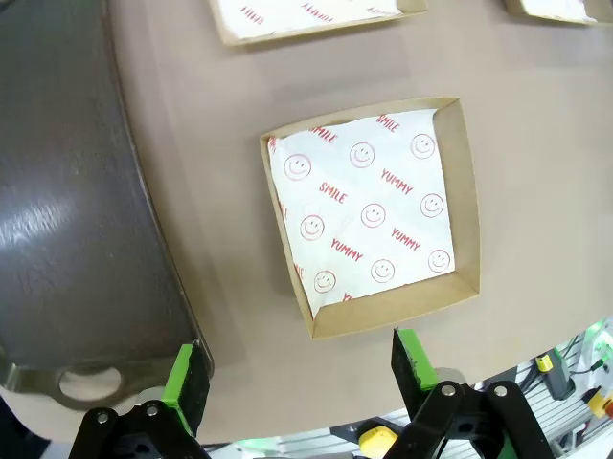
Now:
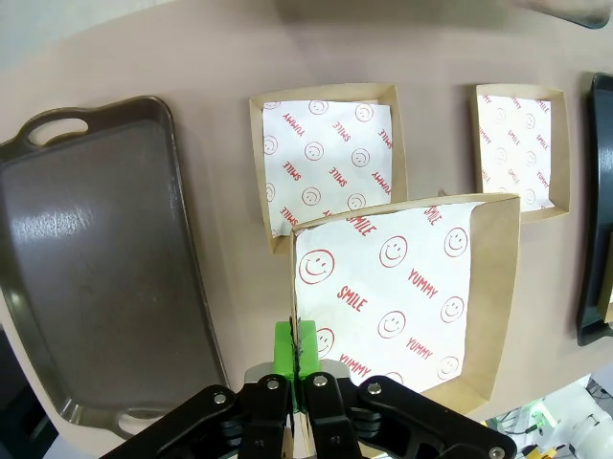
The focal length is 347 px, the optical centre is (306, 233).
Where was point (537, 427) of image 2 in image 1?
[602, 363]
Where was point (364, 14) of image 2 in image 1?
out of view
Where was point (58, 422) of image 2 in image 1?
[6, 396]
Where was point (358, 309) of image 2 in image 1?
moved
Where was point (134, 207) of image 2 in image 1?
[54, 48]
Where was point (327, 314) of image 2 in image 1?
moved
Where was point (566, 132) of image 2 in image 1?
out of view
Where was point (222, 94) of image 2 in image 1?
out of view
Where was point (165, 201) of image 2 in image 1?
[90, 27]
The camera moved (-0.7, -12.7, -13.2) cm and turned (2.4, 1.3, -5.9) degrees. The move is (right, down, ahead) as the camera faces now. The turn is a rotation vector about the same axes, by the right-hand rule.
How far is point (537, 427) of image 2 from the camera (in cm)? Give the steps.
Same point in image 1: (602, 363)
Lens distortion: too large to triangulate
Depth ≈ 59.2 cm
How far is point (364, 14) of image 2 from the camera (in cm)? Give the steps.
Same point in image 1: out of view, so can't triangulate
Depth ≈ 29.1 cm
